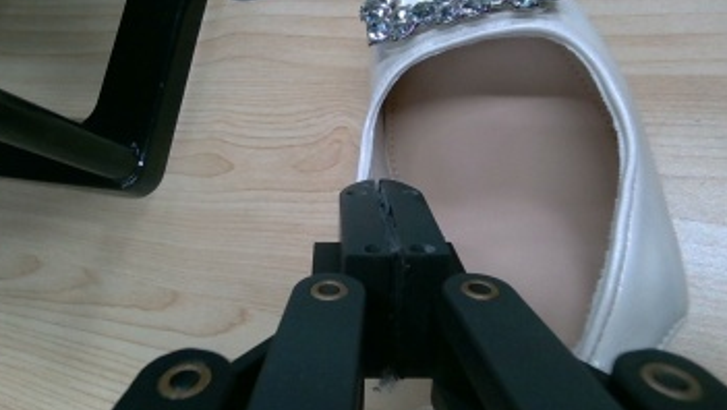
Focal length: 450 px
- Camera-to-white shoe at (568, 154) range (centimetres)? Answer in JSON.
- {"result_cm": 15.2}
- Camera-to-point (143, 359) range (centimetres)? Answer in JSON.
- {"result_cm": 18.1}
- Camera-to-point (56, 137) range (centimetres)? Answer in JSON.
- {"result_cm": 15.4}
- Camera-to-point (686, 224) range (centimetres)? Answer in JSON.
- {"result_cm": 13.9}
- Camera-to-point (9, 392) range (centimetres)? Answer in JSON.
- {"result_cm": 19.7}
- Camera-to-point (34, 170) range (centimetres)? Answer in JSON.
- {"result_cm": 20.7}
- Is point (435, 311) less than 13 cm out from the lens? Answer in JSON.
- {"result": true}
- what depth is point (628, 218) at
Answer in centimetres. Answer in JSON.
- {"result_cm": 10.3}
